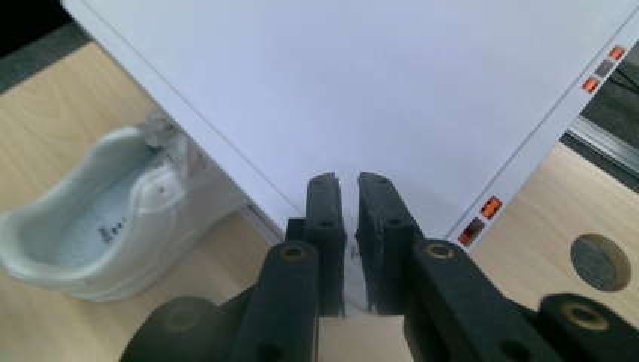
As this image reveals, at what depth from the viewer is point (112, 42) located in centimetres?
16.4

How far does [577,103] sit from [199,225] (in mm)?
264

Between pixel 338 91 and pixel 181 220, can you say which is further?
pixel 181 220

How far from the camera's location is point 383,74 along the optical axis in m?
0.156

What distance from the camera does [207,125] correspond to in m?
0.145

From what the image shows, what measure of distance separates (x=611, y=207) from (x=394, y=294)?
346mm

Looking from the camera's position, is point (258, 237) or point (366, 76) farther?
point (258, 237)

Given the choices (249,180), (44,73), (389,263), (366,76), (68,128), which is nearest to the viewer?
(389,263)

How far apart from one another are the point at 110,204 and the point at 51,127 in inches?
6.14

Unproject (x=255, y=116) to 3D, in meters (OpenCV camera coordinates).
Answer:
(-0.028, -0.029, 0.147)

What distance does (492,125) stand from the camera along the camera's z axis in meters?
0.146

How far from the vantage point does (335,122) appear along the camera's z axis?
0.478ft

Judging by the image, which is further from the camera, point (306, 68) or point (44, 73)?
point (44, 73)

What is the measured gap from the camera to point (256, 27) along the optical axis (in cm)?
16.9

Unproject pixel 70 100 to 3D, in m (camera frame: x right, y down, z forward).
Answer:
(-0.270, -0.087, 0.353)

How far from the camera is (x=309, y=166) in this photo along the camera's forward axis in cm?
13.7

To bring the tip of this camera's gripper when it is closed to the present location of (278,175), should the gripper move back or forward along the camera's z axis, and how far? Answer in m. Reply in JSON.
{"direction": "forward", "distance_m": 0.023}

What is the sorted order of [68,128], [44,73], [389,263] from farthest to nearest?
[44,73]
[68,128]
[389,263]

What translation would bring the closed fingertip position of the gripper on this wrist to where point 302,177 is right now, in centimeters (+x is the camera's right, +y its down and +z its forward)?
(-1.6, -0.8, 2.2)

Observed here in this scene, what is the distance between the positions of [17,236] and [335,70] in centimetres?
23.6

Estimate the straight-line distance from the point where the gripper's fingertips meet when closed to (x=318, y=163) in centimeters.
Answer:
3.0

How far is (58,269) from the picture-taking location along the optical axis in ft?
0.705

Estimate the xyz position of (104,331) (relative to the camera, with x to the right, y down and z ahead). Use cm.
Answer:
(-17.4, 12.2, 26.4)

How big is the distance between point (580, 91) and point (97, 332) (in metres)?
0.363

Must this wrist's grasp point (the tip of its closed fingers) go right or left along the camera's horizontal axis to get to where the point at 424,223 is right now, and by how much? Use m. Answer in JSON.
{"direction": "right", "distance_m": 0.027}

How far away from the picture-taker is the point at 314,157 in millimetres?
139

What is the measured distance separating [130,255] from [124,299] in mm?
69
